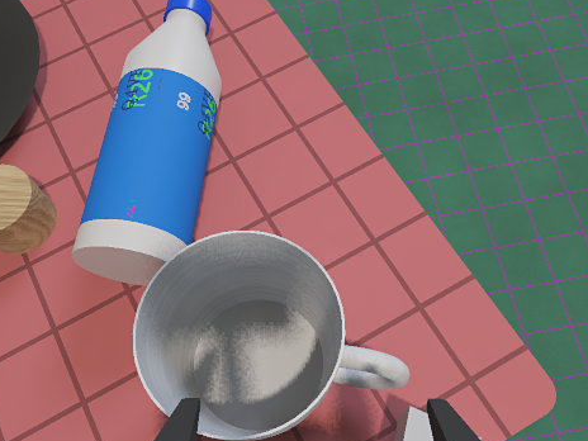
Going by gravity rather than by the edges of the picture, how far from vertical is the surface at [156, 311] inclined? 3°
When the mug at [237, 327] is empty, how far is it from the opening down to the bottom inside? 7.7 centimeters
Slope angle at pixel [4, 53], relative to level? 21°
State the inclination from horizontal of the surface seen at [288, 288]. 82°
